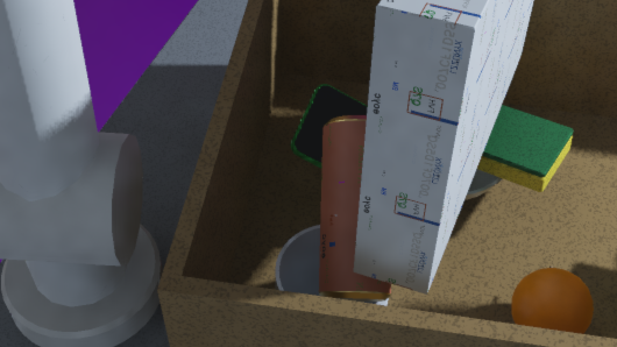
Of the box near (440, 85) and pixel (333, 77), the more remote from the camera is pixel (333, 77).
Of the sponge near (525, 148) and pixel (408, 273), the more remote from the camera is the sponge near (525, 148).
Of pixel (139, 169) and pixel (330, 327), the more remote from the camera is pixel (139, 169).
Of pixel (353, 224) and pixel (475, 219), the more remote from the camera is pixel (475, 219).
In this image, the depth of pixel (547, 110) is roughly 90.2 cm.
The distance of pixel (475, 219) from the sponge near (525, 148) is about 8.7 cm.
